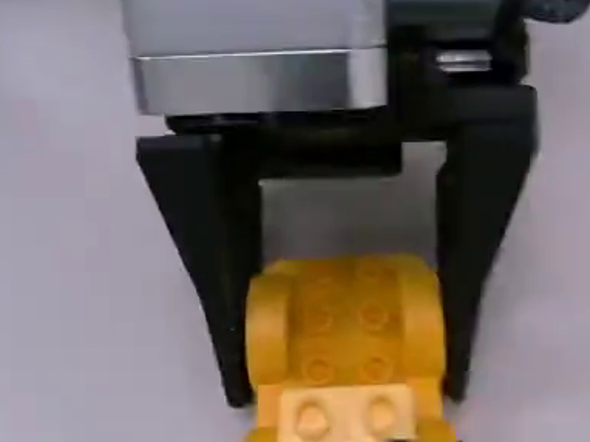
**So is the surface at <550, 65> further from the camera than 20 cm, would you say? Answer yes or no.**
Yes

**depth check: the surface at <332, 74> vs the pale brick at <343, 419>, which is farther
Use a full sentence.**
Looking at the surface at <332, 74> and the pale brick at <343, 419>, the one further back is the pale brick at <343, 419>.

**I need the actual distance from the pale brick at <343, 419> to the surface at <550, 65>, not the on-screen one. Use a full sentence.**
The distance of the pale brick at <343, 419> from the surface at <550, 65> is about 20.2 cm.

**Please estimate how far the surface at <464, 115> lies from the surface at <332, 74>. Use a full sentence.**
As the crow flies, the surface at <464, 115> to the surface at <332, 74> is 6.3 cm.

